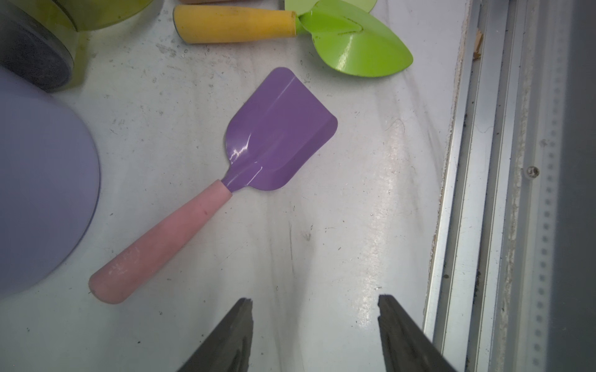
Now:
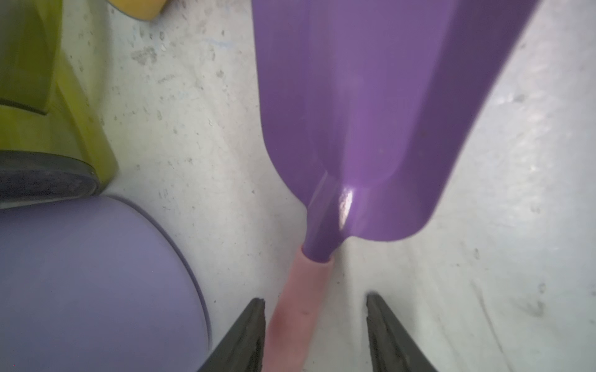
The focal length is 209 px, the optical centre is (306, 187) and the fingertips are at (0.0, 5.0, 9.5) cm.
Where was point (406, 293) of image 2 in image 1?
[260, 223]
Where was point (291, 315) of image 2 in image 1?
[197, 210]
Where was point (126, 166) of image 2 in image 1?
[93, 90]
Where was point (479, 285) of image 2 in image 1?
[291, 223]
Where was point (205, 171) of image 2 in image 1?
[169, 123]
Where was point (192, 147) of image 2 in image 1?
[168, 107]
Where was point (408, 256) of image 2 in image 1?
[267, 204]
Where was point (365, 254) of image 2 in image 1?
[247, 198]
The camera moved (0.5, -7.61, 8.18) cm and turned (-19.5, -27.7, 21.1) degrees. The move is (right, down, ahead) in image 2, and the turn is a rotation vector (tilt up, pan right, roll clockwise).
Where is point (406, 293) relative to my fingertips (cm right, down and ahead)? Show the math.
In image 1: (260, 223)
Lens distortion: small
Without the rotation = (260, 223) rotated by (19.5, 27.7, -21.1) degrees = (365, 147)
Parallax in y = 147 − 293 = -146 px
Pixels from centre = 147 − 187 = -40 px
Depth = (focal length × move down − pixels from centre × move ahead) / parallax = (209 × (-7.61) − (-40) × 8.18) / (-146) = (-1590.49 − (-327.2)) / (-146) = -1263.29 / (-146) = 8.7 cm
Right of the camera ≈ 4.1 cm
Down from the camera ≈ 4.1 cm
From the fingertips = (right, down, depth) − fingertips = (4.1, 4.1, 8.7) − (0.0, 5.0, 9.5) = (4.1, -0.9, -0.8) cm
Between the fingers? maybe
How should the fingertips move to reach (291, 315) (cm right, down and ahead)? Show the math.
In image 1: (197, 210)
Lens distortion: small
Without the rotation = (197, 210) rotated by (19.5, 27.7, -21.1) degrees = (306, 156)
Parallax in y = 156 − 315 = -159 px
Pixels from centre = 156 − 187 = -31 px
Depth = (focal length × move down − pixels from centre × move ahead) / parallax = (209 × (-7.61) − (-31) × 8.18) / (-159) = (-1590.49 − (-253.58)) / (-159) = -1336.91 / (-159) = 8.4 cm
Right of the camera ≈ -0.6 cm
Down from the camera ≈ 4.9 cm
From the fingertips = (right, down, depth) − fingertips = (-0.6, 4.9, 8.4) − (0.0, 5.0, 9.5) = (-0.6, -0.1, -1.1) cm
Between the fingers? yes
